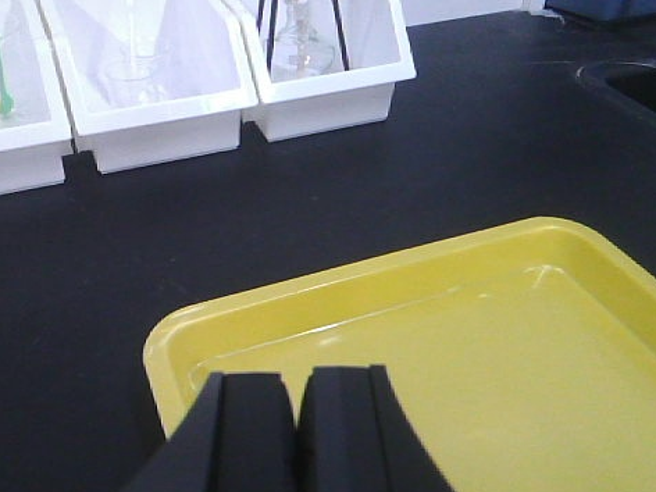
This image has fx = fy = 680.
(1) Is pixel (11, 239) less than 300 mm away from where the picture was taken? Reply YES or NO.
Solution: NO.
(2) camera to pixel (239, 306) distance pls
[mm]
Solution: Approximately 432 mm.
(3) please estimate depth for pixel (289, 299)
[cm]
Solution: I'd estimate 44.2 cm.
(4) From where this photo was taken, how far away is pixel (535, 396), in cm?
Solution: 42.7 cm or so.
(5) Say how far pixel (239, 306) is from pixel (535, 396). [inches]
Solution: It's about 7.5 in.
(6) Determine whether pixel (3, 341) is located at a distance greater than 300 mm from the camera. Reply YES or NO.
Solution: YES.
